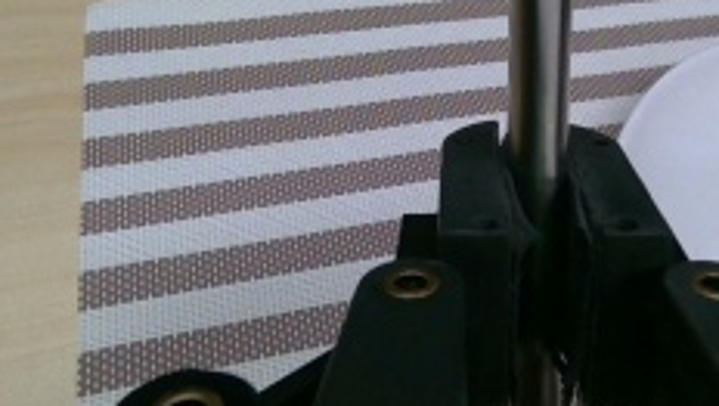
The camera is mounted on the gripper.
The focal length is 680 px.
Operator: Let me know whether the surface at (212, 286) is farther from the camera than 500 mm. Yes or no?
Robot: no
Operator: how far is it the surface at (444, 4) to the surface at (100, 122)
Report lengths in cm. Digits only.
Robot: 12.6
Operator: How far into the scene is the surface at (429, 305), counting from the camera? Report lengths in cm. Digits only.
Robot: 6.9
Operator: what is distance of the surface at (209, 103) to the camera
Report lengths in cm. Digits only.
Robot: 22.7
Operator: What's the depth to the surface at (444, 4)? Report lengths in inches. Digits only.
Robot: 9.9
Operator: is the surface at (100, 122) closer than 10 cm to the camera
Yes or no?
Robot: no
